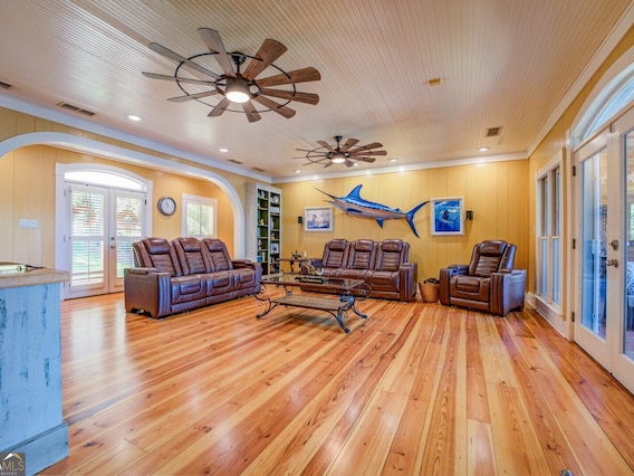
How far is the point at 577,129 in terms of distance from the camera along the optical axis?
3158 mm

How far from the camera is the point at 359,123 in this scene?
4.29 m

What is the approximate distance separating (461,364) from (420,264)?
394 centimetres

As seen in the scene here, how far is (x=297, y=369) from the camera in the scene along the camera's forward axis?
2.52 meters

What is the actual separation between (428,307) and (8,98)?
6258mm

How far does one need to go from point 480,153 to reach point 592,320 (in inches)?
149

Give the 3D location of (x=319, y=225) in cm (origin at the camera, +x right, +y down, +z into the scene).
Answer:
(7, -32, 746)

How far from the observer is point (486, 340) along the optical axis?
10.7 ft

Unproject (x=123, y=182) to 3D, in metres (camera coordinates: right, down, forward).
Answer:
(-3.93, -1.12, 5.96)

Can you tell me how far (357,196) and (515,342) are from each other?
4391 mm

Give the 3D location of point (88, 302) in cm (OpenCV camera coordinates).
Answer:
(-390, 110, 502)

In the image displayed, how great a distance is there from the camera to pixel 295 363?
104 inches

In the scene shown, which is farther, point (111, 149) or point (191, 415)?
point (111, 149)

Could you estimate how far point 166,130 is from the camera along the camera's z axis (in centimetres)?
460

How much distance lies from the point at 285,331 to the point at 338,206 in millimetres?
4170

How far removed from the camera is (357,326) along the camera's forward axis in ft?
12.3

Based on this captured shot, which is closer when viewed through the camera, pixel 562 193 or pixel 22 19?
pixel 22 19

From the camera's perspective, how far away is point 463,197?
19.8ft

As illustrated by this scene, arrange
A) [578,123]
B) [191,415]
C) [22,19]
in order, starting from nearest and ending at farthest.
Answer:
[191,415], [22,19], [578,123]

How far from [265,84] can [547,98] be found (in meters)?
3.28

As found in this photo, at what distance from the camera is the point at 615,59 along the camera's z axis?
7.78ft

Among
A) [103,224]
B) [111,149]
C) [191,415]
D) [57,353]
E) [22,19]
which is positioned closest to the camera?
[57,353]
